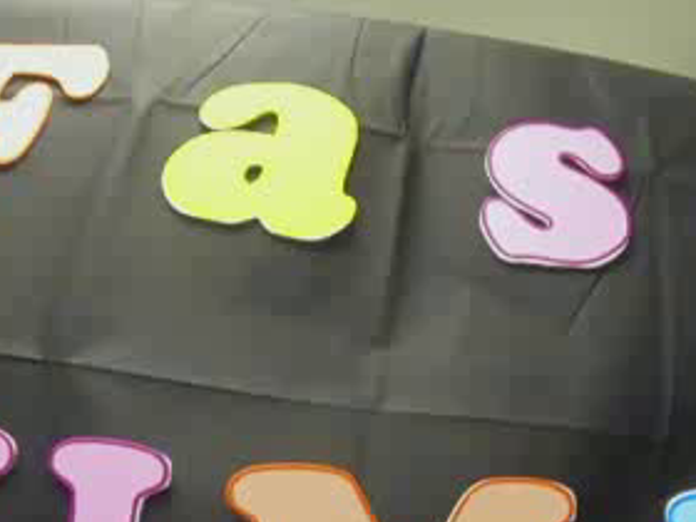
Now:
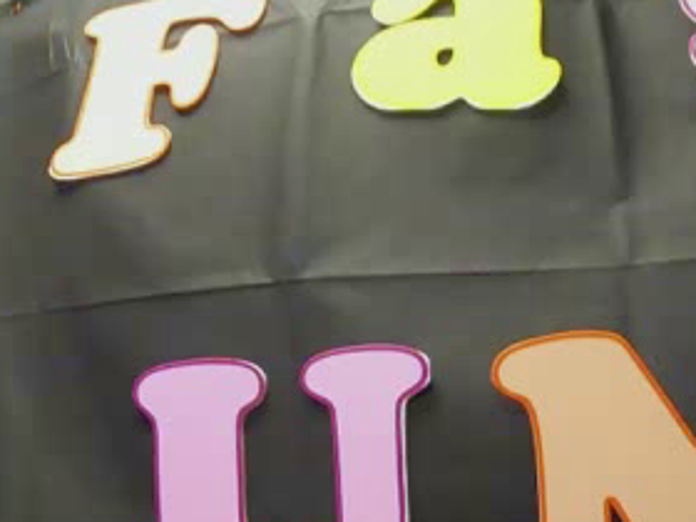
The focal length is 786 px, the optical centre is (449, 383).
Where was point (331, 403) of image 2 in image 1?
[73, 487]
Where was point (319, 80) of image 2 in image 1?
[132, 168]
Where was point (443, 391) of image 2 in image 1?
[179, 496]
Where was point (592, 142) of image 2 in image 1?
[367, 285]
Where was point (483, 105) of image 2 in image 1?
[275, 229]
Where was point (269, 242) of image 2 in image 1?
[47, 318]
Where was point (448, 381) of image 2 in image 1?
[185, 487]
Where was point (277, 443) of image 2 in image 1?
[16, 514]
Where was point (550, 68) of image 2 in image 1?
[347, 205]
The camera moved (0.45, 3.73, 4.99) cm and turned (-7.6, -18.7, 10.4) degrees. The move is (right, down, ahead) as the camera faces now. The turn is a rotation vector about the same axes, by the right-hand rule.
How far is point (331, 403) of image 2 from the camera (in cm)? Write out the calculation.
In image 1: (73, 487)
Lens distortion: too large to triangulate
Estimated depth ≈ 71.3 cm
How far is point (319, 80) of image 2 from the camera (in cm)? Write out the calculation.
In image 1: (132, 168)
Lens distortion: too large to triangulate
Estimated depth ≈ 80.1 cm
